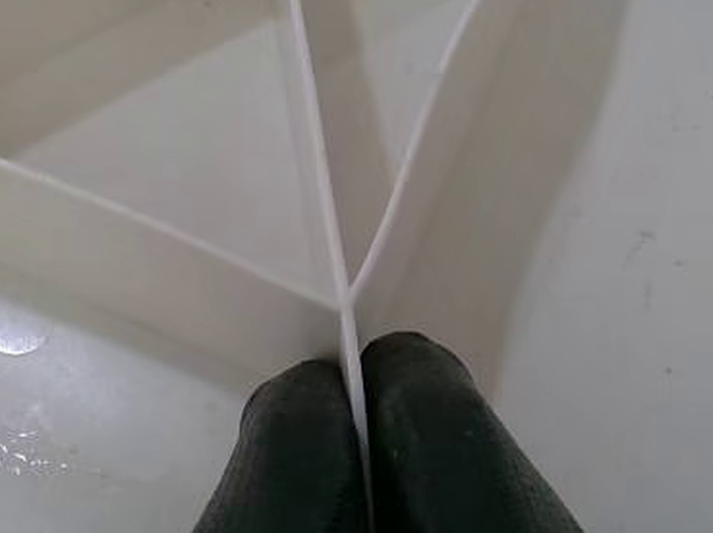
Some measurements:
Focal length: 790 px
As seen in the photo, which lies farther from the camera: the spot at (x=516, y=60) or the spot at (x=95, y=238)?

The spot at (x=516, y=60).

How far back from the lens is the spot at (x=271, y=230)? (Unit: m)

About 0.124 m.

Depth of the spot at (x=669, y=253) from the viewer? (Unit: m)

About 0.123 m.

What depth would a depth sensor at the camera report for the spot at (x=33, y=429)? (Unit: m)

About 0.109 m.

